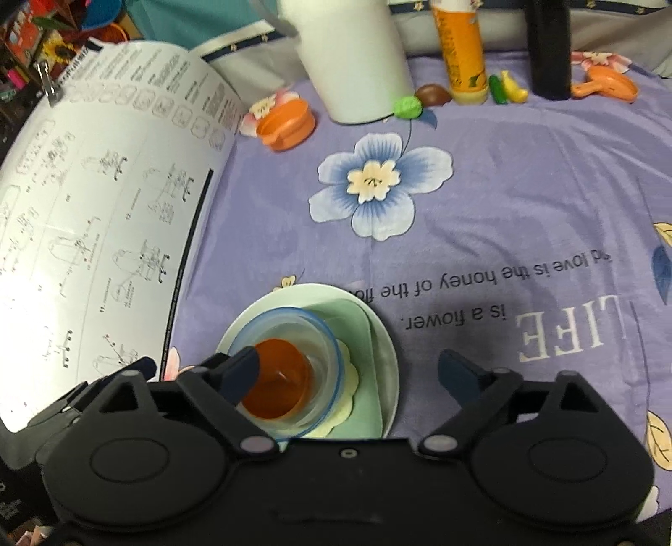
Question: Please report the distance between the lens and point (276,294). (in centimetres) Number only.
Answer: 29.2

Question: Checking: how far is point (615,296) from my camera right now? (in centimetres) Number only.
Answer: 18.8

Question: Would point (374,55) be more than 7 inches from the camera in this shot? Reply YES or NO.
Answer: YES.

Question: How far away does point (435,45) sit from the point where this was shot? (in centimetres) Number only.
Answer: 38.7

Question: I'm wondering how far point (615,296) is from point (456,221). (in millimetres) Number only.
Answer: 167

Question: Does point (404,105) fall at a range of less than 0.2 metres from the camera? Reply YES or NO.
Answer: NO.

